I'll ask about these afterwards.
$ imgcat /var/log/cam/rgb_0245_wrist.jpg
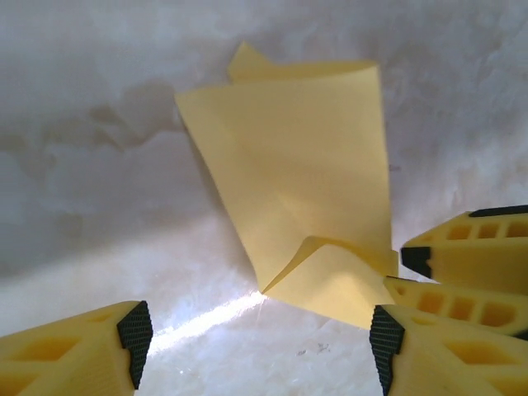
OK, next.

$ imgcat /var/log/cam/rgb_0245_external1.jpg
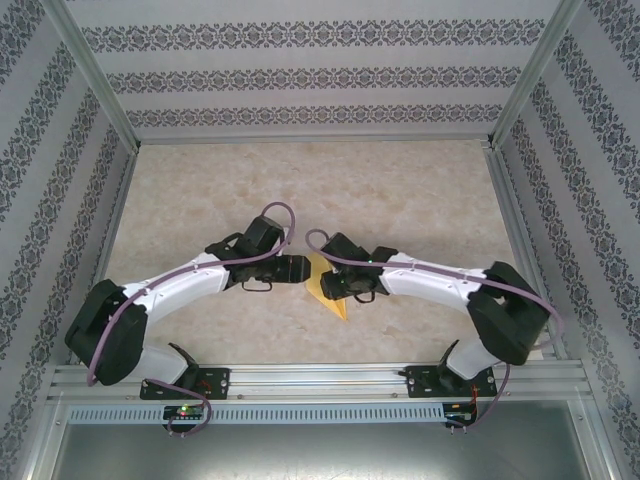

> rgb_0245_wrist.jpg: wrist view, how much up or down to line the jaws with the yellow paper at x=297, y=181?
Up 0.007m
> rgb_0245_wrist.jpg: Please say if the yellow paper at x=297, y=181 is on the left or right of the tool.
Right
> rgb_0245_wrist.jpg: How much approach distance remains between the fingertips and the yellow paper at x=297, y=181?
0.086m
